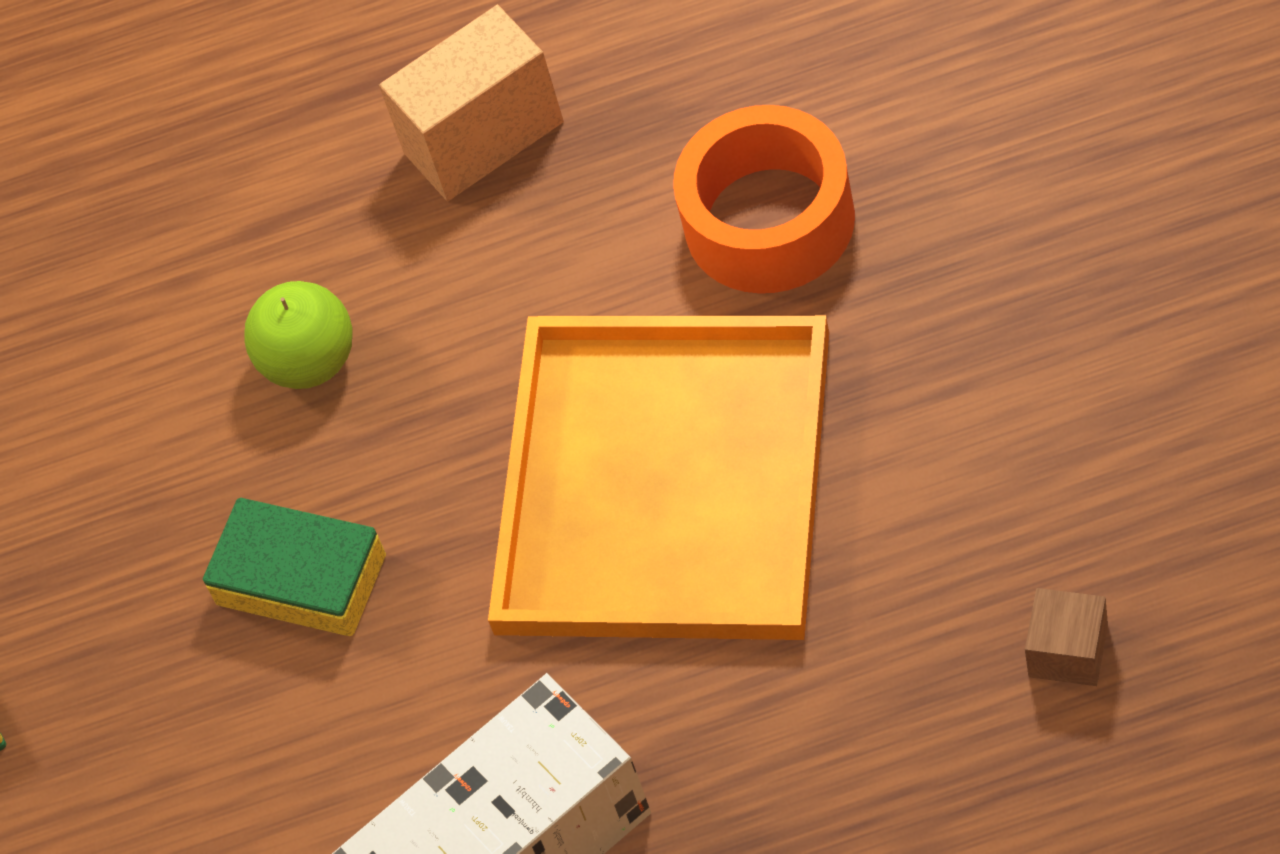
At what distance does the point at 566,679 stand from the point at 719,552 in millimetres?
114

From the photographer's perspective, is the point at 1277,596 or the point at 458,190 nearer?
the point at 1277,596

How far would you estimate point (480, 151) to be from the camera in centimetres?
215.7

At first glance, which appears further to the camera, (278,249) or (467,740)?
(278,249)

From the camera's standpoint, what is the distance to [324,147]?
86.96 inches

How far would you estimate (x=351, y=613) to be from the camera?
6.608 ft

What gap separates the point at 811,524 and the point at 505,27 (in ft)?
1.22

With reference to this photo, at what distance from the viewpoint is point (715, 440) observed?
6.731ft

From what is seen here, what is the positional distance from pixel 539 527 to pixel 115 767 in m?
0.28

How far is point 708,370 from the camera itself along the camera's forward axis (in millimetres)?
2077

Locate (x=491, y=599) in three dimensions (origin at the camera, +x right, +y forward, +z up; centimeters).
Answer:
(-8.4, 200.3, -9.8)

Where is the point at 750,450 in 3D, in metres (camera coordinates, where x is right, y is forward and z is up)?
(0.064, 2.044, -0.014)

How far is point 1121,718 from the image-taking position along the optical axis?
1925 millimetres

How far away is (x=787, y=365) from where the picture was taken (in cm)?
207.0

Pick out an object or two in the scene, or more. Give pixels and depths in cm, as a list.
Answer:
- block (1066, 636): 191.7 cm

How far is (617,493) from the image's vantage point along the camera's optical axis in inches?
80.46

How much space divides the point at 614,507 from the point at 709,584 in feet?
0.26

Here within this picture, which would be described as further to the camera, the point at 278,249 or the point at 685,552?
the point at 278,249
